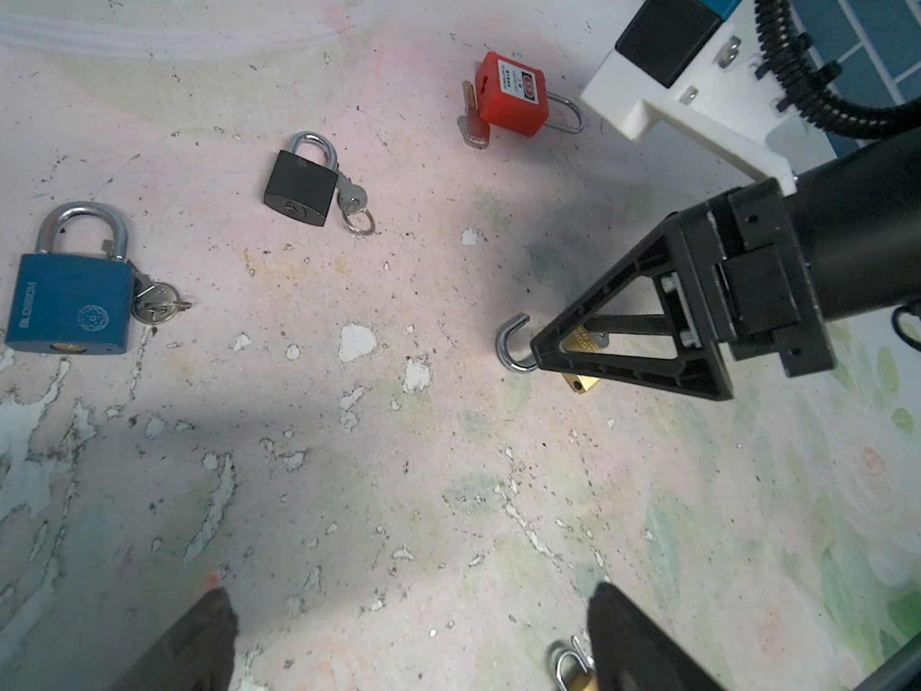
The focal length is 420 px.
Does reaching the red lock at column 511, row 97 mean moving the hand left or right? right
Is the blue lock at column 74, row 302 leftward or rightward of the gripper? left
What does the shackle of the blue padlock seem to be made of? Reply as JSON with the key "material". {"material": "metal"}
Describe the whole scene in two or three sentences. Several padlocks, including blue, black, red and brass-coloured ones, are spread out on a worn, pale surface with chipped paint and a faded floral pattern. A black and white robotic arm with a gripper reaches in from the right over one of the brass-coloured locks. Dark, blurry fingertips show at the bottom edge.
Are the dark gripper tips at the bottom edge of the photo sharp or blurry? Blurry
